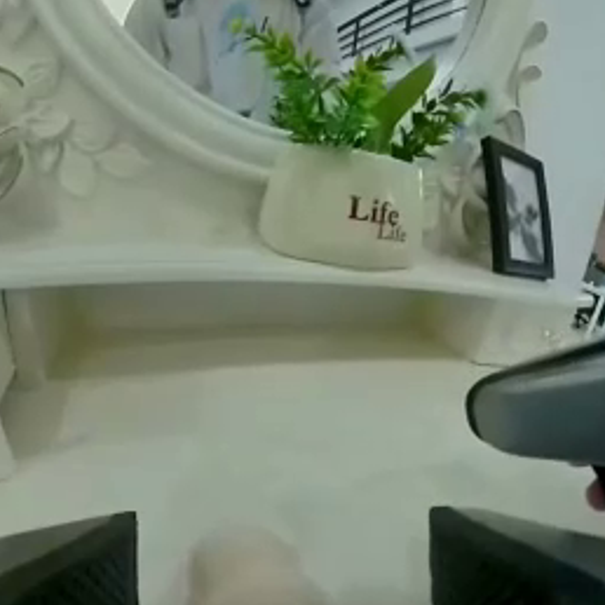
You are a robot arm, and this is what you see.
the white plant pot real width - 76 mm
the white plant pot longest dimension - 117 mm
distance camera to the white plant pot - 219 mm
